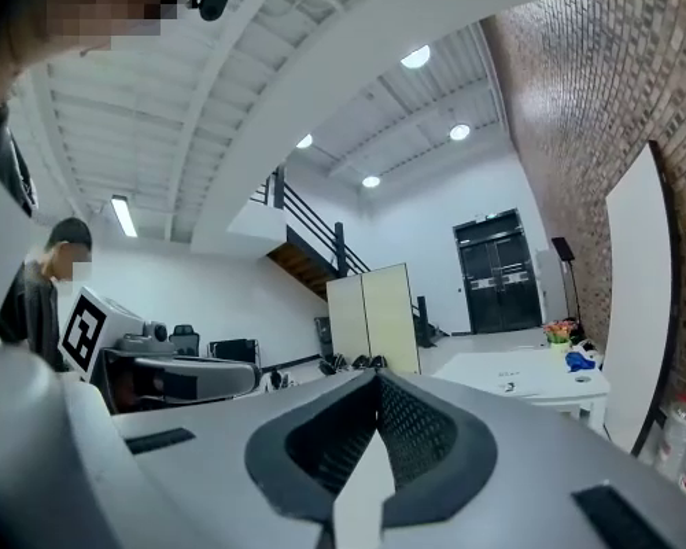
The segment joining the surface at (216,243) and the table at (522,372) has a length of 167 inches.
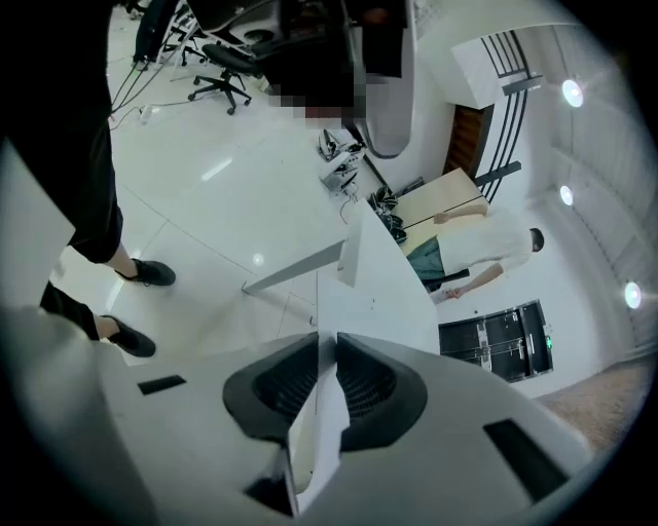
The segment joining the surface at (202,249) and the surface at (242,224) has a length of 11 inches.
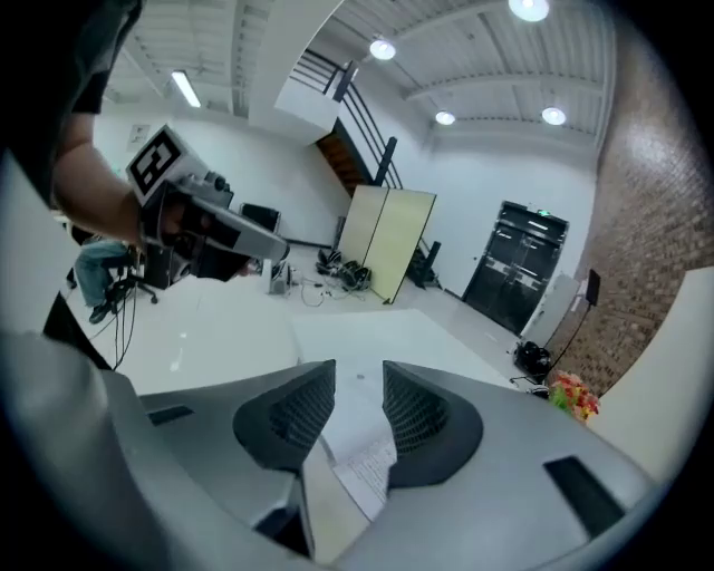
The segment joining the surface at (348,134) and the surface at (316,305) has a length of 136 inches.
